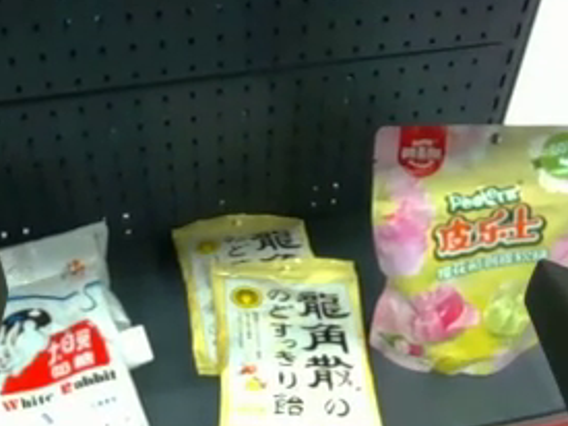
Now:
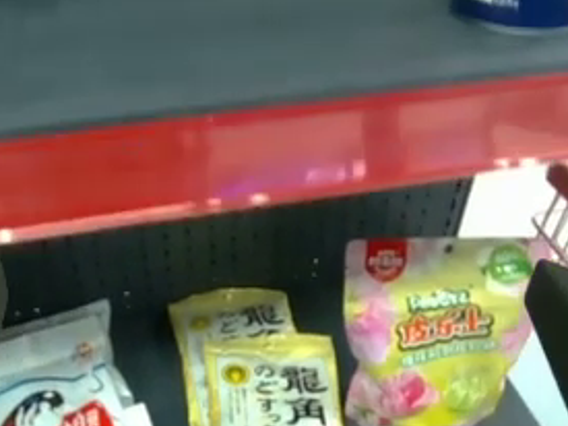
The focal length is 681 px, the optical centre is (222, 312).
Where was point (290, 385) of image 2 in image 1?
[307, 310]
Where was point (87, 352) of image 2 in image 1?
[79, 270]
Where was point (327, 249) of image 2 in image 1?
[349, 171]
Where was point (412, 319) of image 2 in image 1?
[451, 222]
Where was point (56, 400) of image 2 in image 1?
[43, 319]
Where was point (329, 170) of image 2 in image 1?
out of view
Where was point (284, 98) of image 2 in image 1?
out of view
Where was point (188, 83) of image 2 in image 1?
out of view
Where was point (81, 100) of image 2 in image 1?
out of view
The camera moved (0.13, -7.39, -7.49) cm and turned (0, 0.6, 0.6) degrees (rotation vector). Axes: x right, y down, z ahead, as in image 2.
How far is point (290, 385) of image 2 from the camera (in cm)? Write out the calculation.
In image 1: (307, 310)
Lens distortion: small
Without the rotation = (307, 310) rotated by (0, -0.6, -0.6) degrees = (300, 309)
Disparity in y = 309 - 385 = -76 px
Pixels from centre = 309 - 312 = -3 px
Depth = (focal length × move down - pixels from centre × move ahead) / disparity = (681 × (-7.39) - (-3) × (-7.49)) / (-76) = (-5032.59 - 22.47) / (-76) = -5055.06 / (-76) = 66.5 cm
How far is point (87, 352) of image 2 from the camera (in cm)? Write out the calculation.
In image 1: (79, 270)
Lens distortion: small
Without the rotation = (79, 270) rotated by (0, -0.6, -0.6) degrees = (71, 271)
Disparity in y = 271 - 352 = -81 px
Pixels from centre = 271 - 312 = -41 px
Depth = (focal length × move down - pixels from centre × move ahead) / disparity = (681 × (-7.39) - (-41) × (-7.49)) / (-81) = (-5032.59 - 307.09) / (-81) = -5339.68 / (-81) = 65.9 cm
